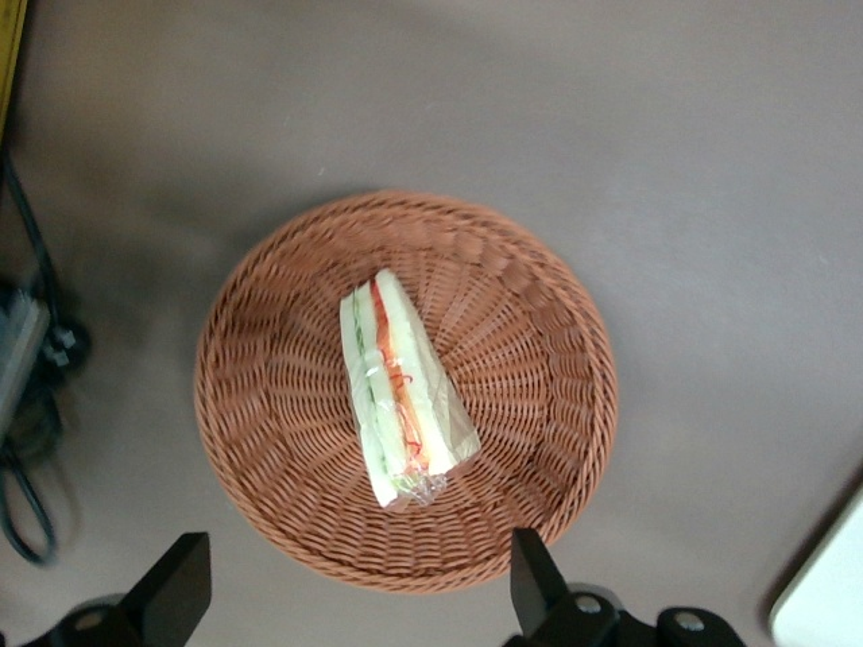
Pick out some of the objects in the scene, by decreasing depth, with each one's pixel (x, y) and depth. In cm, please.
brown wicker basket: [526, 348]; 39.1 cm
wrapped sandwich: [414, 429]; 29.9 cm

